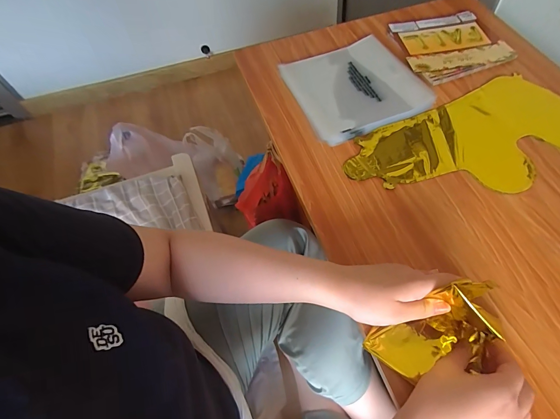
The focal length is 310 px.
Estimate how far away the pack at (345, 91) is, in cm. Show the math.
Edge pixels: (278, 68), (434, 102)
True size ≈ 28.2 cm
Size in the image = sqrt((434 - 278)^2 + (102 - 68)^2) = 160 px
Depth = focal length * true size / size in the image = 310 * 28.2 / 160 = 54.6 cm
